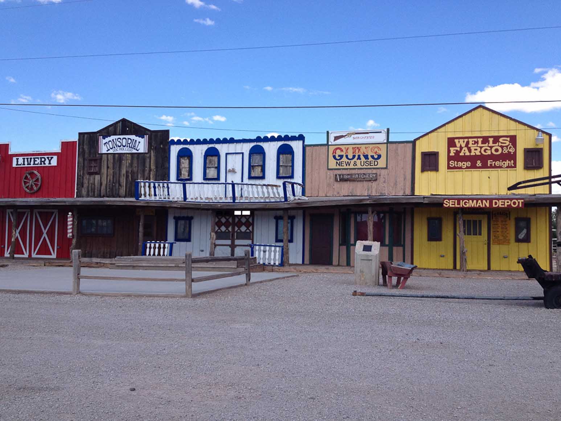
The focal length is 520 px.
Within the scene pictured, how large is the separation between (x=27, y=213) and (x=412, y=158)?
17597mm

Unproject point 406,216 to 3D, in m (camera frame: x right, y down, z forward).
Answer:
(4.85, 0.23, 20.19)

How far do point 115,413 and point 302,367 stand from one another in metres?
2.22

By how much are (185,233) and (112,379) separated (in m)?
17.2

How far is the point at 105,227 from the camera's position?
23.4 meters

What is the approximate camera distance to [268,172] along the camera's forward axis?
2187cm

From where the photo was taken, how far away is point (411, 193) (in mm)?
20221

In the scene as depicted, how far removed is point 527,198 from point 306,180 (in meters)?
8.32

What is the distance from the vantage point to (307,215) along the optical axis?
2132 cm

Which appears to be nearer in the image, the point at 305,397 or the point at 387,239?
the point at 305,397

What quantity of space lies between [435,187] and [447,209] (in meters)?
0.99

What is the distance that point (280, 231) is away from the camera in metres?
21.6

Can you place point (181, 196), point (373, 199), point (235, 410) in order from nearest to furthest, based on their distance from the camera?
point (235, 410)
point (373, 199)
point (181, 196)

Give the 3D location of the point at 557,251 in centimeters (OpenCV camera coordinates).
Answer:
(830, 124, 1568)

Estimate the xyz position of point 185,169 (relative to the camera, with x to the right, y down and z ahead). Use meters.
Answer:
(-4.15, -1.78, 22.88)

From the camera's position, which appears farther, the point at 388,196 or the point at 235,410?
the point at 388,196

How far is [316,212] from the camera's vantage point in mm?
21193

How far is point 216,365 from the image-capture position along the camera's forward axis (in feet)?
19.7

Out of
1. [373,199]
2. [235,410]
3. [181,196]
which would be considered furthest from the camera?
[181,196]

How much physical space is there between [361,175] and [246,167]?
15.9 ft

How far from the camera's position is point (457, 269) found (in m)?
19.1

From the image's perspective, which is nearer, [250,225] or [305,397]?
[305,397]

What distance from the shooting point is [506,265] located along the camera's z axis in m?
19.2
